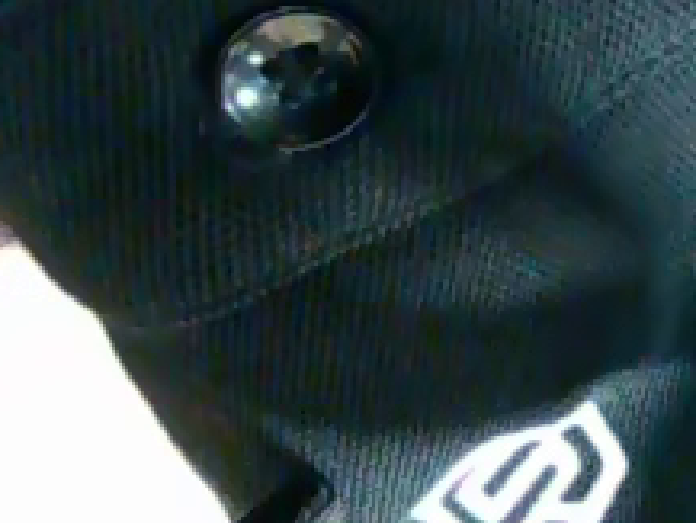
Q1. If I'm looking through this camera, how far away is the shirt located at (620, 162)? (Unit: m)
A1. 0.087 metres

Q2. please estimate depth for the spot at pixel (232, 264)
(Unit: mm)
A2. 85 millimetres

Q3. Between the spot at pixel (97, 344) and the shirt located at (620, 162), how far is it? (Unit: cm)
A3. 6.9 centimetres

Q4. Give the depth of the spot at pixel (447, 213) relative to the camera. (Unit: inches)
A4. 3.4 inches

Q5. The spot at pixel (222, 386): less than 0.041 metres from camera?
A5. no

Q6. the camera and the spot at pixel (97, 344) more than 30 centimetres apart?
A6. no

